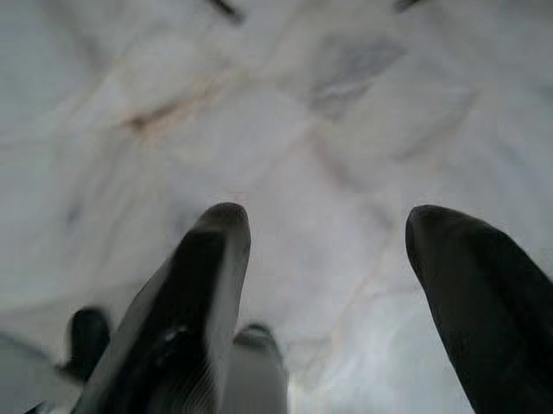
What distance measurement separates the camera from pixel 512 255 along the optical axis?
0.065 metres

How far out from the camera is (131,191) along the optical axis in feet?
2.113

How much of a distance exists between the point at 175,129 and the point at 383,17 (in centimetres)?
56.5

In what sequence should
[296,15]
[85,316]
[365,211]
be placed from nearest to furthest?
[85,316]
[365,211]
[296,15]

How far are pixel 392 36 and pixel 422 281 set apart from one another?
0.871 m

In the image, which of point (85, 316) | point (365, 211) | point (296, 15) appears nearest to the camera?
point (85, 316)

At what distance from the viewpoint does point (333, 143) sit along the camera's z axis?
27.45 inches

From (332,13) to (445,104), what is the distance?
0.342 meters

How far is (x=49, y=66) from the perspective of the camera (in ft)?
2.635

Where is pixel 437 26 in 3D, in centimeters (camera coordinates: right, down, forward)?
(39.2, -42.7, 84.2)

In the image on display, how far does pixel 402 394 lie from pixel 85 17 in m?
1.045

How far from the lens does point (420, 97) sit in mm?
792

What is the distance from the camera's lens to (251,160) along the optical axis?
669 millimetres

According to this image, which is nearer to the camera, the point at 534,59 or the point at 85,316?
the point at 85,316

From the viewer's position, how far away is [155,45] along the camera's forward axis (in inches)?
31.37

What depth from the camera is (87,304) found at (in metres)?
0.593

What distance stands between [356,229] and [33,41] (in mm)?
858

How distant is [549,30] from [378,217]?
0.690 meters

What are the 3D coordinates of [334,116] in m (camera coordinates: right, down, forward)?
(0.122, -0.179, 0.726)

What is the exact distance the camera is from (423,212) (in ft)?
0.301

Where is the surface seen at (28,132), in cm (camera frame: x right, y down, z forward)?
(-53.8, -15.1, 75.1)

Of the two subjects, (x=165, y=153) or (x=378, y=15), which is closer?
(x=165, y=153)

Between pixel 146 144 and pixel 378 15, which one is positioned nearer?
pixel 146 144
